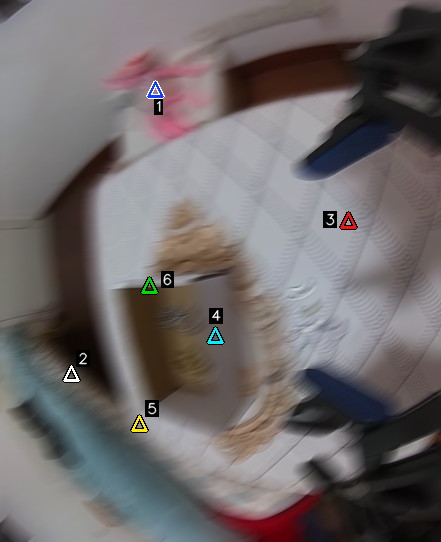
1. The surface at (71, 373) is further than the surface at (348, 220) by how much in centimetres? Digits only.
55
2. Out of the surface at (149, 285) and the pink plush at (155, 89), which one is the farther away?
pink plush at (155, 89)
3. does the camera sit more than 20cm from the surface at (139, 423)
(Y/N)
Y
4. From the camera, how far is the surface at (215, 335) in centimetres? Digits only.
21
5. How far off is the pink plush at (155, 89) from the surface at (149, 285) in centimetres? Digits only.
63
